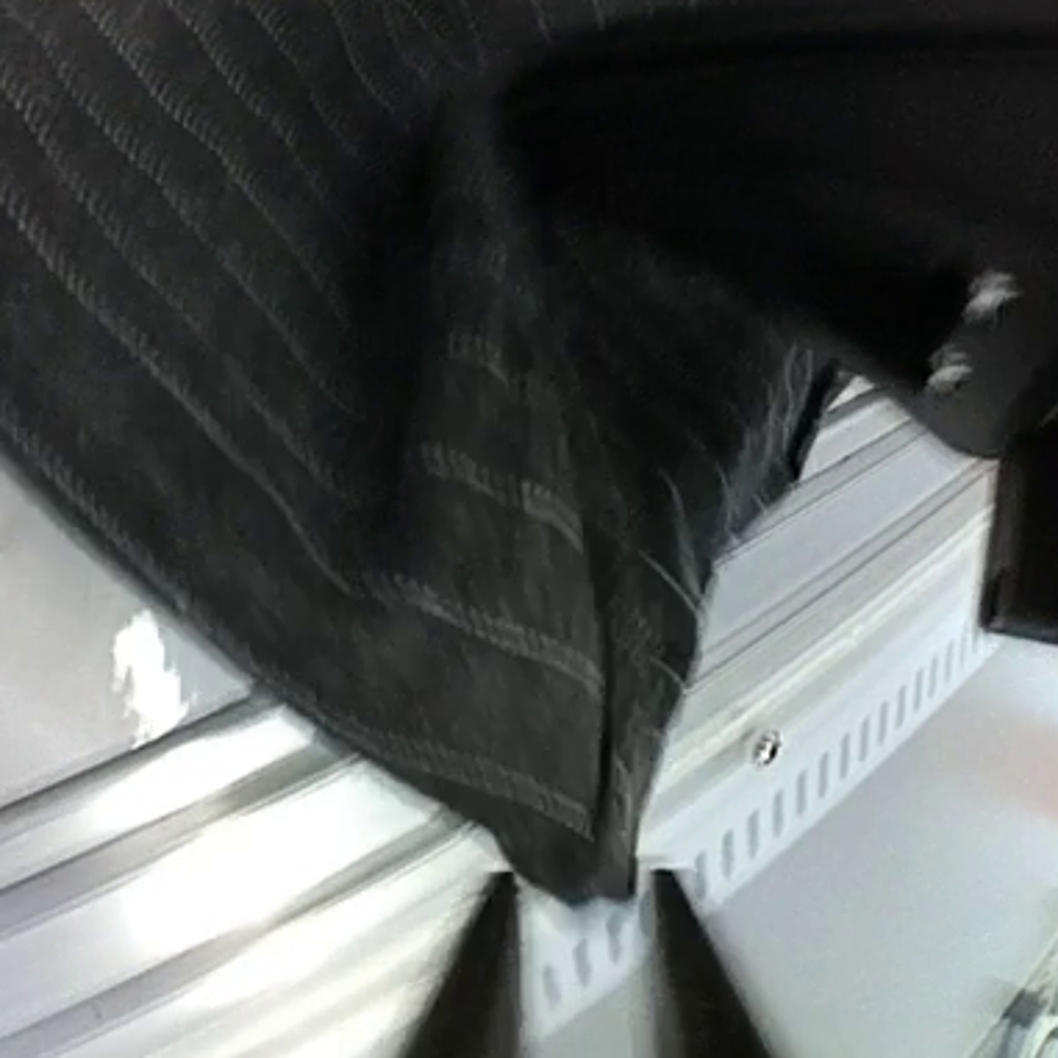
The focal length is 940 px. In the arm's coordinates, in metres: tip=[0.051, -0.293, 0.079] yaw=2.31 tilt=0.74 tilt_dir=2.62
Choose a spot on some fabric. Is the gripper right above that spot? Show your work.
Fabric: at (112, 43)
Spot straight below the gripper: (329, 704)
Offset right in the picture ≈ -0.023 m
Offset up in the picture ≈ 0.098 m
Picture right, in the arm's axes = (cos(yaw), sin(yaw)) = (cos(2.31), sin(2.31)) = (-0.674, 0.739)
Picture up, in the arm's axes = (-sin(yaw), cos(yaw)) = (-0.739, -0.674)
Move = offset right × picture right + offset up × picture up = -0.023 × (-0.674, 0.739) + 0.098 × (-0.739, -0.674) = (-0.057, -0.083) m
New position = tip + move = (0.051, -0.293) + (-0.057, -0.083) = (-0.006, -0.376) m
Distance to move = √((-0.057)² + (-0.083)²) = 0.101 m
Lined up (within 0.02 m)? 0.101 ≥ 0.02, so no
